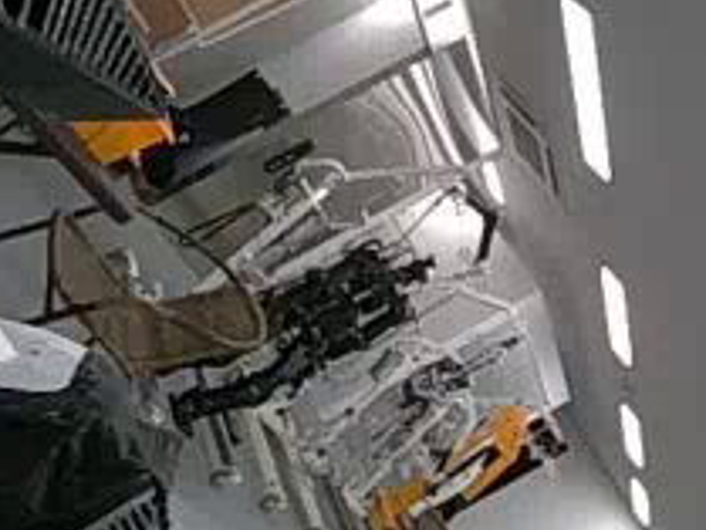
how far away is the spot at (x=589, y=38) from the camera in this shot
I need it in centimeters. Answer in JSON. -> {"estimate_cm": 398.5}
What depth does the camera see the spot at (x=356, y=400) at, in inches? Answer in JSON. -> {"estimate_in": 207.6}
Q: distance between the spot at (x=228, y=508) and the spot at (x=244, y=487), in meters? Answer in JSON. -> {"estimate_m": 0.378}
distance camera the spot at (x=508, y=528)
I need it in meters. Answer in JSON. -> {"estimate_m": 7.550}
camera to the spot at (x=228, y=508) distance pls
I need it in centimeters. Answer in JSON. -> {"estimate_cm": 342.2}
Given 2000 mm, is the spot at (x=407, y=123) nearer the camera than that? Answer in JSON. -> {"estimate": false}
